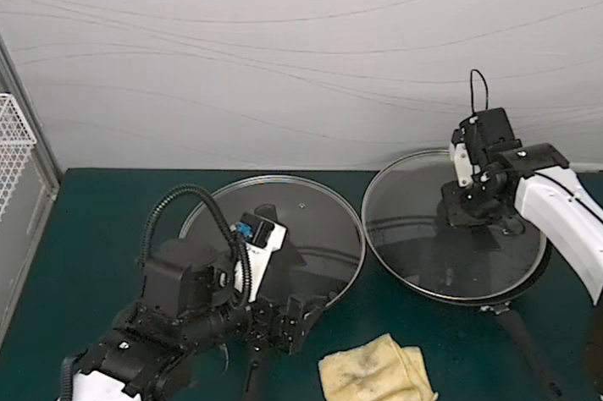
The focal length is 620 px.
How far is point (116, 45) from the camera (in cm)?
104.4
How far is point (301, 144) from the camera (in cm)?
121.2
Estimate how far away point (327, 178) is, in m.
1.114
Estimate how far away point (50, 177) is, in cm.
123.4
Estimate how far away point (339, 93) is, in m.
1.137
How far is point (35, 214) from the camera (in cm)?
120.9
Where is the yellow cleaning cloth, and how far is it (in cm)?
(379, 394), 92.2 cm
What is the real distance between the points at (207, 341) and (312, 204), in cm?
46.2
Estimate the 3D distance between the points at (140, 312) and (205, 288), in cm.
6.7
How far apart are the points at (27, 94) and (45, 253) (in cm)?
28.7
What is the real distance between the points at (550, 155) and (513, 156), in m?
0.044
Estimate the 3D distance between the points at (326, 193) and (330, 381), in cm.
34.0
